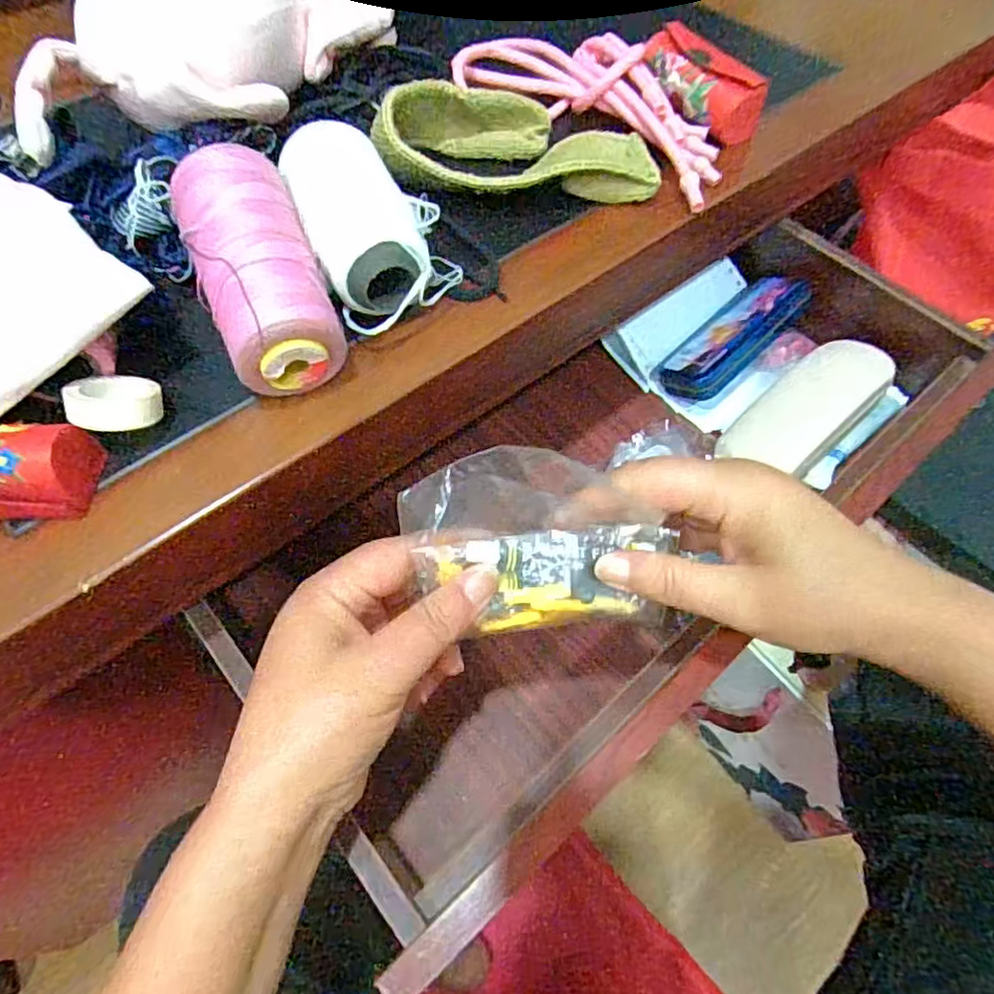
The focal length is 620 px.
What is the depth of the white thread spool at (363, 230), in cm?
31.0
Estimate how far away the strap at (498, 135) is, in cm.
35.0
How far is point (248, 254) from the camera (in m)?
0.26
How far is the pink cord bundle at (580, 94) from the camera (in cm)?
37.9
